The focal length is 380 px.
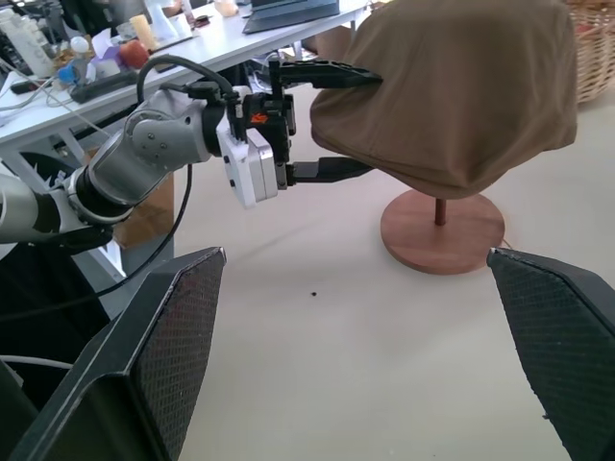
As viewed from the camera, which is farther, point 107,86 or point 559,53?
point 107,86

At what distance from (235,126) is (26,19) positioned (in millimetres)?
1360

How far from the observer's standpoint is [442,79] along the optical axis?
283mm

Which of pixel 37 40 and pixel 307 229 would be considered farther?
pixel 37 40

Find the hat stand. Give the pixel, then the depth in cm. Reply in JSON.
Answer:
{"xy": [442, 233], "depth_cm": 43.9}

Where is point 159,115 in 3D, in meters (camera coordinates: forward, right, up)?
(0.335, -0.126, 0.101)

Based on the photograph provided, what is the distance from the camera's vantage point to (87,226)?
1.323 feet

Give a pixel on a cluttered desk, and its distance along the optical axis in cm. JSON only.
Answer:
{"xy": [115, 76], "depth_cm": 106.7}

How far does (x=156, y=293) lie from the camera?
71mm

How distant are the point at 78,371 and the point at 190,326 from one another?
0.02m

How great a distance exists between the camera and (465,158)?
0.30 m

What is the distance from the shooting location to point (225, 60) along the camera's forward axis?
43.27 inches

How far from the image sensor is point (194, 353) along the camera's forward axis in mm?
79

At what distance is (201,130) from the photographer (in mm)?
334

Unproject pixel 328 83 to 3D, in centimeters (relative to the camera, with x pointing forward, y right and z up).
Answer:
(31.1, 2.1, 12.0)

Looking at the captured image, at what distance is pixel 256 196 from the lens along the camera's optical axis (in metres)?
0.32

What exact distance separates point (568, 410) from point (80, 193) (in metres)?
0.42

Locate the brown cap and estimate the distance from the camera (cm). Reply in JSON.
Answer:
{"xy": [460, 96], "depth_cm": 28.6}

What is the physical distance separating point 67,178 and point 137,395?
41.3 cm

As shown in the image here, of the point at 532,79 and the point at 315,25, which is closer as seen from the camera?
the point at 532,79
